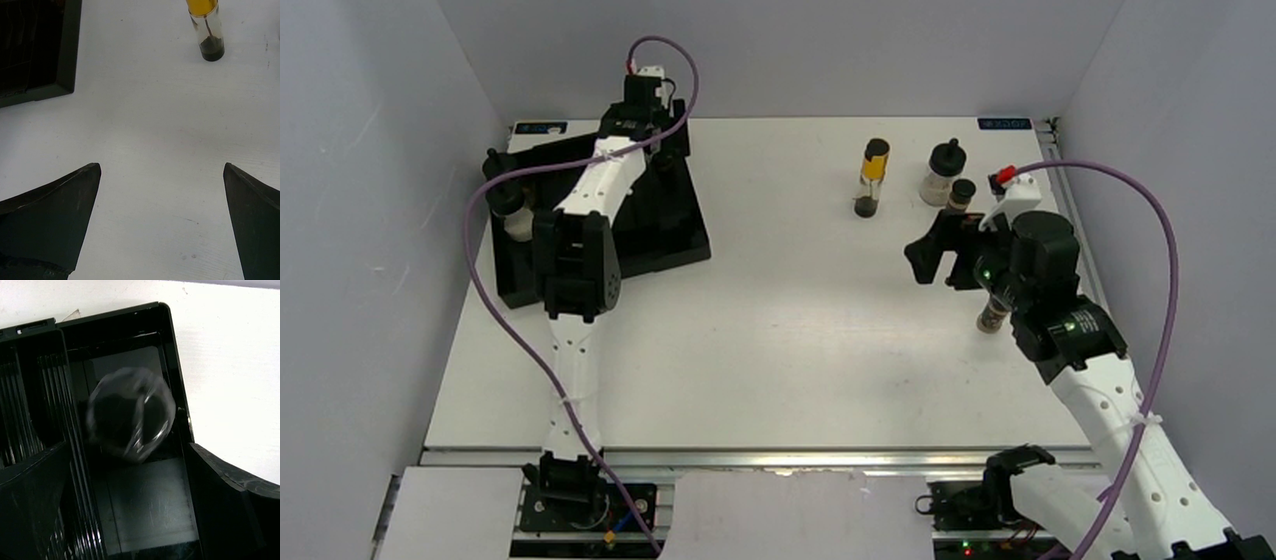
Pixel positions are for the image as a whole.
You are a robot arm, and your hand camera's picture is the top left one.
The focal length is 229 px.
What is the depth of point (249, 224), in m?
0.103
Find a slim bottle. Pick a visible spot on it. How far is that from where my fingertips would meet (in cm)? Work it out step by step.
Where the fingertips would meet: pixel (161, 168), depth ≈ 14.9 cm
Slim bottle: pixel (206, 26), depth ≈ 33.6 cm
Ahead = object depth − fingertip depth = 33.6 − 14.9 = 18.7 cm
Right of the fingertips ≈ 5.8 cm
Down from the fingertips ≈ -19.0 cm
Straight-line distance = √(ahead² + right² + down²) = √(18.7² + 5.8² + (-19.0)²) = 27.3 cm
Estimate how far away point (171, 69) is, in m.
0.438
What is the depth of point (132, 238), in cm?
38.0
